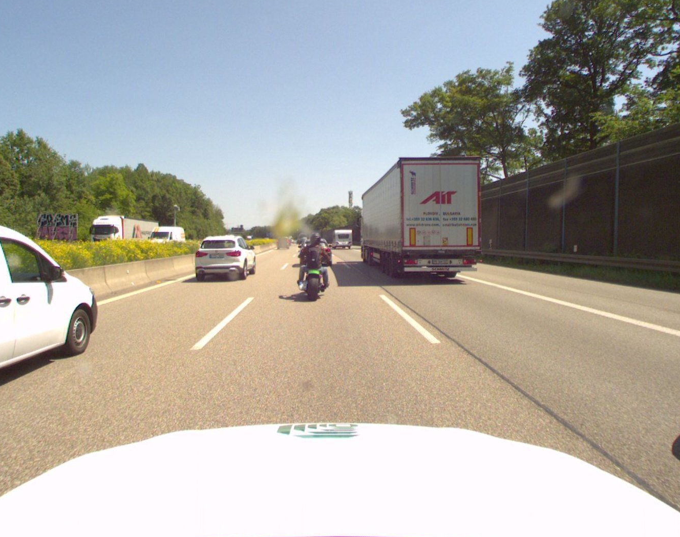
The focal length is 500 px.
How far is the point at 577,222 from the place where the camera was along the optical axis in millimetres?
22347

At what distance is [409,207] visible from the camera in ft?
51.2

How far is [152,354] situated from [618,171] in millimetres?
19118

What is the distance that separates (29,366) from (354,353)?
390 centimetres

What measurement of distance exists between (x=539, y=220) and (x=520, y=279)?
32.5 ft

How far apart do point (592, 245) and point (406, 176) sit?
1040 cm

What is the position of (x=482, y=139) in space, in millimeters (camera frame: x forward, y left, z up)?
(49288, -13890, 12648)

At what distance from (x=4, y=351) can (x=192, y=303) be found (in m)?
6.78

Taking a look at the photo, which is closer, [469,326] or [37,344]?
[37,344]

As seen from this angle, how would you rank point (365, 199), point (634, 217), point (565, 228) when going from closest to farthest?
point (634, 217) → point (565, 228) → point (365, 199)

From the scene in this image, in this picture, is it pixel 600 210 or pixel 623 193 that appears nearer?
pixel 623 193

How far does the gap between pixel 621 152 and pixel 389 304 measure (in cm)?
1349

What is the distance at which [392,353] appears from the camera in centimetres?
650

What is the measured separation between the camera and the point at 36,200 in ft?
203

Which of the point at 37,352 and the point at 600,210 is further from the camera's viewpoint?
the point at 600,210

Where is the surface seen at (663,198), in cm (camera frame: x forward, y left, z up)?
(1702, -1066, 231)

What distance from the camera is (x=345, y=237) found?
65965mm

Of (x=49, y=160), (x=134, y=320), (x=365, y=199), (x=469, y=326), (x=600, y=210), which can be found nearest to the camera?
(x=469, y=326)

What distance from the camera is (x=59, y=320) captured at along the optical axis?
6.17m

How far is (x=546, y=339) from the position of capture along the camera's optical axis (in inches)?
293

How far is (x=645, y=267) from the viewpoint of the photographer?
1575cm

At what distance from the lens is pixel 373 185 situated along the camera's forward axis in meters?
24.0

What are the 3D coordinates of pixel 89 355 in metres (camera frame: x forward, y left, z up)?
(6.57, 3.39, -1.14)
